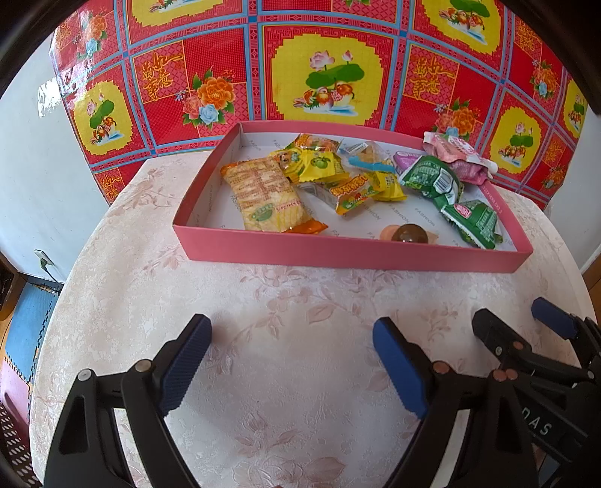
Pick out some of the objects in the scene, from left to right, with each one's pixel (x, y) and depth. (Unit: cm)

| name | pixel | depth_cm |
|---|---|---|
| pink box lid | [201, 243] | 12.7 |
| rice cracker packet | [267, 201] | 14.2 |
| yellow candy packet | [289, 160] | 18.1 |
| yellow candy packet | [317, 165] | 14.6 |
| yellow candy packet | [392, 191] | 17.0 |
| brown round candy | [407, 232] | 13.9 |
| green snack packet | [429, 175] | 16.0 |
| pink snack packet | [468, 166] | 16.4 |
| green snack packet | [476, 221] | 13.7 |

